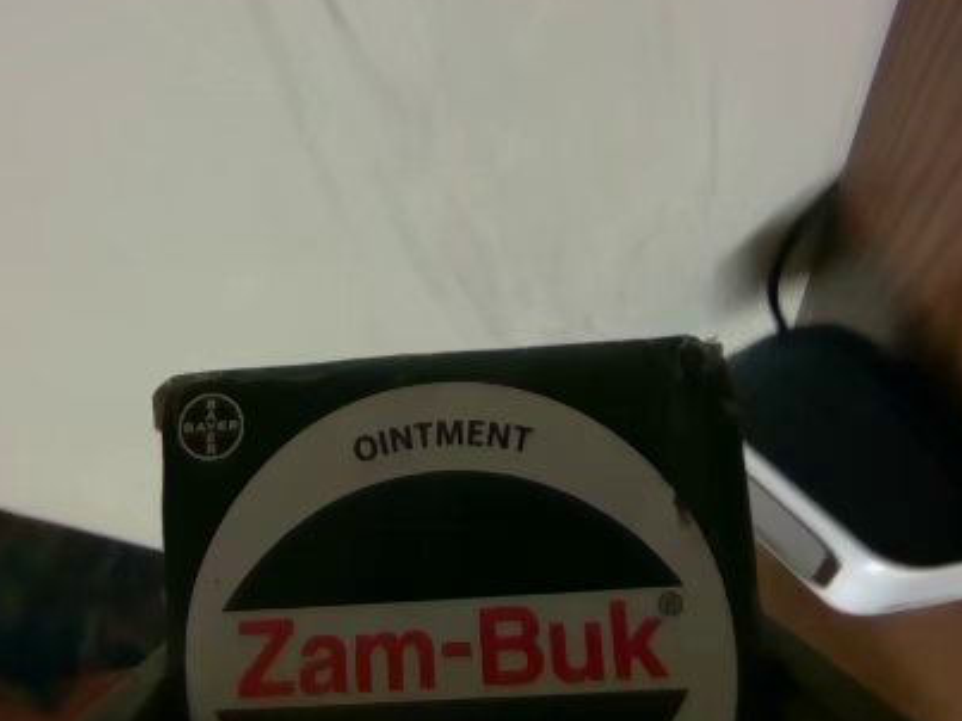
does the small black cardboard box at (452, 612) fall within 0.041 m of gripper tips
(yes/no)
yes
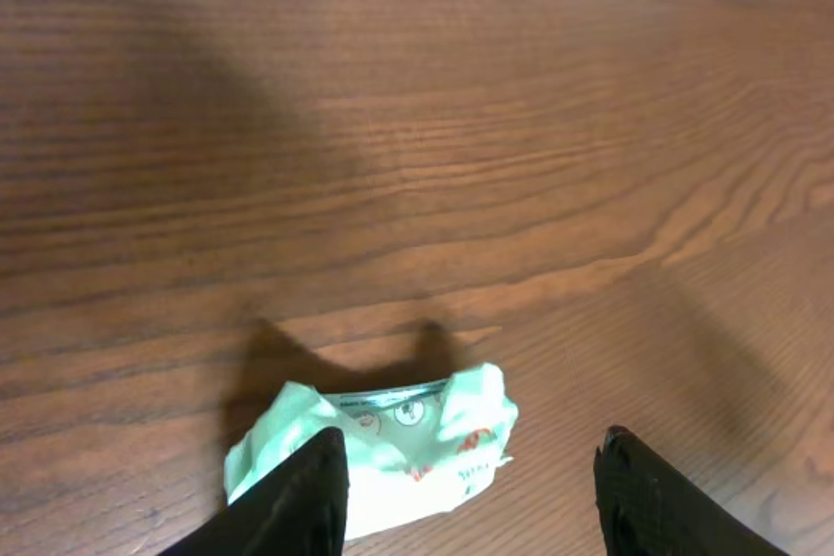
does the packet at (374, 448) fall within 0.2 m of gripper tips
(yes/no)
yes
